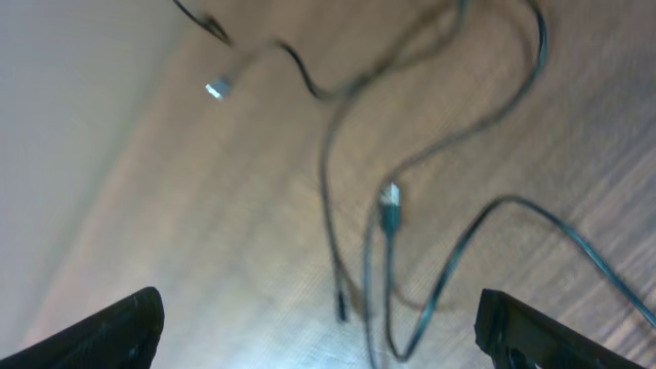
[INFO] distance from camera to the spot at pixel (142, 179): 41 centimeters
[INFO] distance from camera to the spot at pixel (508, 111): 21 centimeters
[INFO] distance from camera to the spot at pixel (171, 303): 34 centimeters
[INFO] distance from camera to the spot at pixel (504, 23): 22 centimeters
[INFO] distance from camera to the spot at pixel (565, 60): 20 centimeters
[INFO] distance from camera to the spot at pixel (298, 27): 32 centimeters
